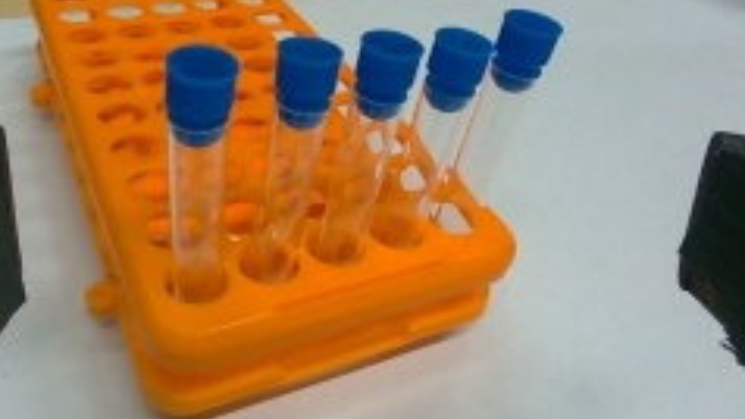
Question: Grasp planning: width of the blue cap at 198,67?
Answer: 1.4 cm.

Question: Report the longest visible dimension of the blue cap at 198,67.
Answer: 2.2 cm.

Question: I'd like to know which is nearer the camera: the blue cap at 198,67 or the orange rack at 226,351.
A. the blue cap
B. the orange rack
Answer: A.

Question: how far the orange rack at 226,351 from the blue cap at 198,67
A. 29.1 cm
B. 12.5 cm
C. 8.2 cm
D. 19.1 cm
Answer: C.

